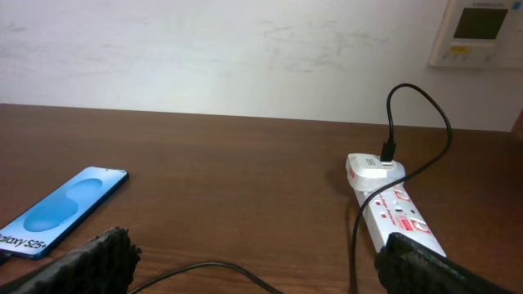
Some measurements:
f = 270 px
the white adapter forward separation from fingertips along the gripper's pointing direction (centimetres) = 18.6
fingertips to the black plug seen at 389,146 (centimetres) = 31.4
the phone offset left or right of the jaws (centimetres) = 25.3 left
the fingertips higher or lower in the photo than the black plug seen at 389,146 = lower
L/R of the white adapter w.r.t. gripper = right
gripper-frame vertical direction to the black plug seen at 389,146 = down
